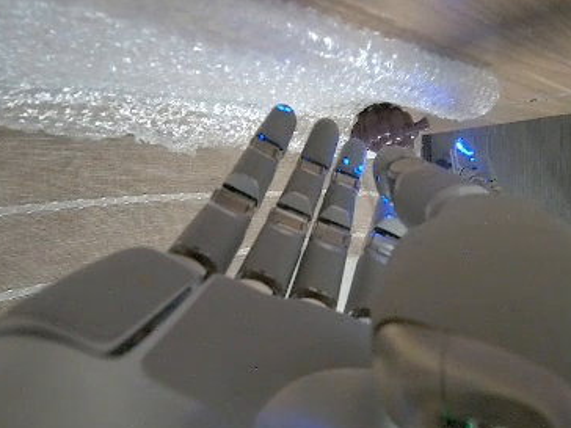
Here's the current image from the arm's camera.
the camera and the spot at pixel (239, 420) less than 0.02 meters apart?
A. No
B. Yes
A
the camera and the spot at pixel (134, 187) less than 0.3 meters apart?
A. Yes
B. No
B
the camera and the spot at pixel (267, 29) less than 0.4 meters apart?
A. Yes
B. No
A
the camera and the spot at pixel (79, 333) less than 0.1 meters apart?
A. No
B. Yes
B
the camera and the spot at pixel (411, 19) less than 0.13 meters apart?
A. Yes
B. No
B
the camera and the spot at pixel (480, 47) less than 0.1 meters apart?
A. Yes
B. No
B
